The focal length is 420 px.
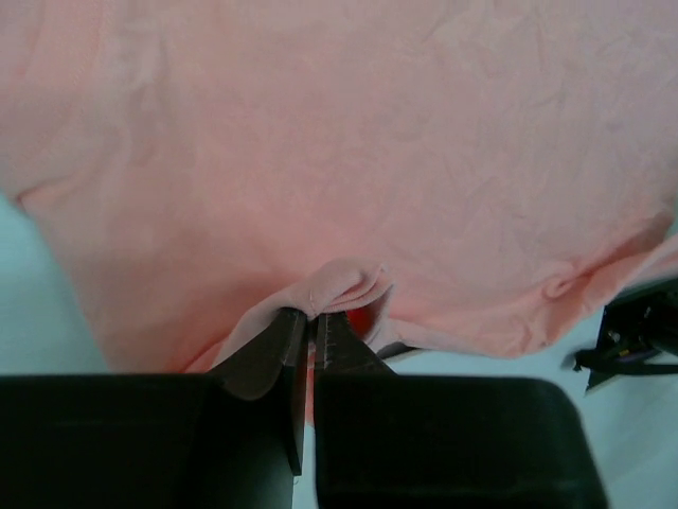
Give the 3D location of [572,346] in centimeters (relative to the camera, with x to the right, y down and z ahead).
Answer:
(25.8, 9.3, 44.0)

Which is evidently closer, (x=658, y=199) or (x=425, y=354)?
(x=425, y=354)

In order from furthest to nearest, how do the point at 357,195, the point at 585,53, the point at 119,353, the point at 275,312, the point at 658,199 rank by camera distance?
the point at 658,199 > the point at 585,53 > the point at 357,195 > the point at 119,353 > the point at 275,312

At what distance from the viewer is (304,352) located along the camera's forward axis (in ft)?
0.37

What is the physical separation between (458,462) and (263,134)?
0.23 metres

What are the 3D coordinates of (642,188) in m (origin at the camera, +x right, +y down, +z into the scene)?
(0.320, -0.072, 0.423)

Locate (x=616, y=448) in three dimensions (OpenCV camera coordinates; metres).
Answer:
(0.401, 0.266, 0.578)

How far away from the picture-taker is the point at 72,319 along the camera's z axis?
0.712 feet

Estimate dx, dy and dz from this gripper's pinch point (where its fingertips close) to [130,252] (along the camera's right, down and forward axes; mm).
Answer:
(-98, -20, 64)

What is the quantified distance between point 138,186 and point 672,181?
52.6cm

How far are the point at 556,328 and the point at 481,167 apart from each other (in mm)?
179

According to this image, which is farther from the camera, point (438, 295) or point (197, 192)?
point (438, 295)

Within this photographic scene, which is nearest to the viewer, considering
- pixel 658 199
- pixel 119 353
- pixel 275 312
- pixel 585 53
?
pixel 275 312

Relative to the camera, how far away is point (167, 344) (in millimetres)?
237

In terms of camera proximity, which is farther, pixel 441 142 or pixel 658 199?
pixel 658 199

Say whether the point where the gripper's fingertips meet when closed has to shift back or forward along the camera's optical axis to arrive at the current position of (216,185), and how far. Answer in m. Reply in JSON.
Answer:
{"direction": "forward", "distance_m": 0.077}

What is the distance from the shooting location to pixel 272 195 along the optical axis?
0.24 metres

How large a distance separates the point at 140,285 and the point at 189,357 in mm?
52

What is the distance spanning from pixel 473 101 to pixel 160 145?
21.3 cm

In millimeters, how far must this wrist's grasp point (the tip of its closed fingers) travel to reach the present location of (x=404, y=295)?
176

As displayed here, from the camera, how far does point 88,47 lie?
0.19 m

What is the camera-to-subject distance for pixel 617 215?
414 mm

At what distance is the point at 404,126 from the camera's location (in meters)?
0.27

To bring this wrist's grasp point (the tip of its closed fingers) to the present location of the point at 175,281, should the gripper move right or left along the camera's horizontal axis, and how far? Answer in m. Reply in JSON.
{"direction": "left", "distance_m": 0.080}

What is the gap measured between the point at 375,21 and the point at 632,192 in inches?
13.26

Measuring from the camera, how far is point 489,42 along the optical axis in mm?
287

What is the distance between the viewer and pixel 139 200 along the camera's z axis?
0.692ft
